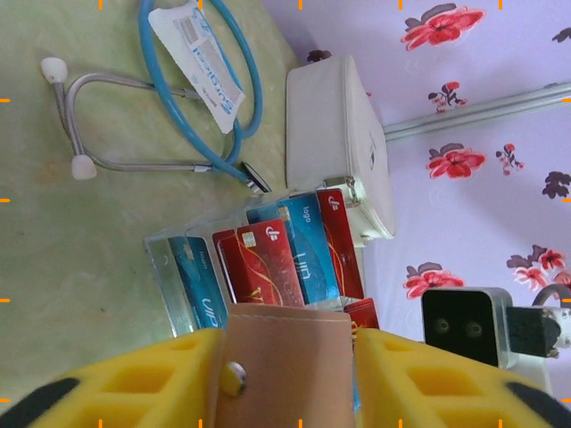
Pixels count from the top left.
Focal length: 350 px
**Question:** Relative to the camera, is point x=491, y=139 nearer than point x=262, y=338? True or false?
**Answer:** false

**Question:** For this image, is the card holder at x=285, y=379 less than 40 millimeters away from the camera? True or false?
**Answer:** false

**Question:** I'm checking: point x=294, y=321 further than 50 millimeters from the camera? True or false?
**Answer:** true

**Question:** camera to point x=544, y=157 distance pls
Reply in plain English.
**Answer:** The depth of point x=544, y=157 is 704 millimeters.

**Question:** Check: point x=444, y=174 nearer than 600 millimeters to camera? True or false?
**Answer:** false

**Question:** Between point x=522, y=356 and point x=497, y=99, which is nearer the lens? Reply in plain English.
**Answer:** For point x=497, y=99 versus point x=522, y=356, closer to the camera is point x=522, y=356.

